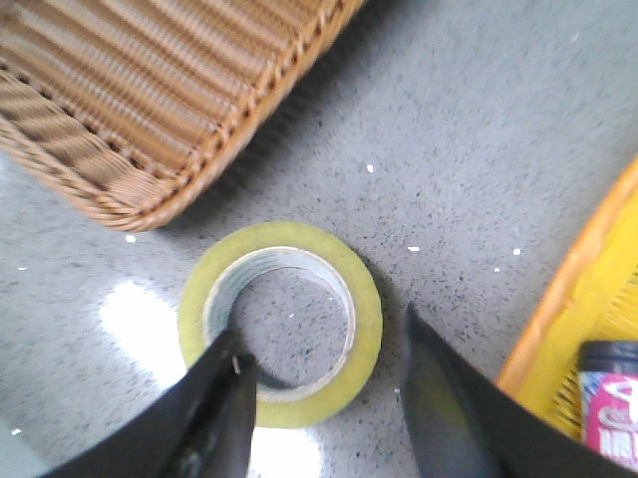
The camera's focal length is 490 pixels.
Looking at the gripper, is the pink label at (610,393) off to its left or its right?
Relative to the gripper, the pink label at (610,393) is on the right.
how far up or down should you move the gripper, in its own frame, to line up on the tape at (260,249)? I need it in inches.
The gripper's vertical error to the tape at (260,249), expressed in its own frame, is 1.4 in down.
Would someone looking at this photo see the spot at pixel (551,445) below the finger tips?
Yes.
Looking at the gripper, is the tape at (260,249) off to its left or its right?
Relative to the gripper, the tape at (260,249) is on the left.
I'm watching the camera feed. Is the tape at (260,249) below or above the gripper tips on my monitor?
The tape at (260,249) appears above the gripper tips in the picture.
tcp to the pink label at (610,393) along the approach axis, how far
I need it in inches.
The forward offset of the pink label at (610,393) from the gripper's fingertips along the gripper's pointing direction is 4.1 in.
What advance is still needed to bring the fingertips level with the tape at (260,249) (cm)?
The forward distance from the fingertips along the gripper's pointing direction to the tape at (260,249) is 15.2 cm.
